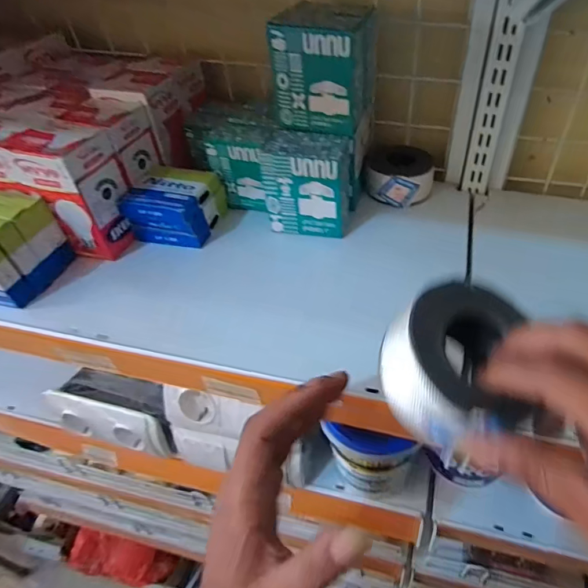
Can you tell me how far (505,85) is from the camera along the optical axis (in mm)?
414

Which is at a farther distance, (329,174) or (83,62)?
(83,62)

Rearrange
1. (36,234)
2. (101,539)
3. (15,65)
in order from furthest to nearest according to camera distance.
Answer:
(101,539)
(15,65)
(36,234)

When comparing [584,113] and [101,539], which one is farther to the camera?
[101,539]

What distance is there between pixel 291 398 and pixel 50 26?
0.644m

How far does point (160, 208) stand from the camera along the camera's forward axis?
448mm

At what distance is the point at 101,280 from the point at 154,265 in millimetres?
55

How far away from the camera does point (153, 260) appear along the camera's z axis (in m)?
0.483

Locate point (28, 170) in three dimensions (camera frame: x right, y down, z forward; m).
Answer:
(-0.239, -0.116, 0.421)

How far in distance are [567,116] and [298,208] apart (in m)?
0.341

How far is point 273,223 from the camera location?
484mm

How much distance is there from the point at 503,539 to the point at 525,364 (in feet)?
1.199

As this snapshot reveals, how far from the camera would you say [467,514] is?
47.0 centimetres

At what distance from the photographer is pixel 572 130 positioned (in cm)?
44.3

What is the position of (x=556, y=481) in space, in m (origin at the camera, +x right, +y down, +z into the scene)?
(0.113, 0.080, 0.171)

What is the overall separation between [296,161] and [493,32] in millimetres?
246

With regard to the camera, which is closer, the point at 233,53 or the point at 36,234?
the point at 36,234

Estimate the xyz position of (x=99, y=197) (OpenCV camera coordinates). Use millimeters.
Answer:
(-187, -98, 443)

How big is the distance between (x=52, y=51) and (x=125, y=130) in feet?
0.860

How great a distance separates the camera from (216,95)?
1.863 feet

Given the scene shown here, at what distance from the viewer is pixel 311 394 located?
0.253m

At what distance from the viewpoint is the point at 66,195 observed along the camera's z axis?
43.7cm

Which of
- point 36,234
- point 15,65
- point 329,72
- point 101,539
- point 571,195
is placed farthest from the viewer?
point 101,539
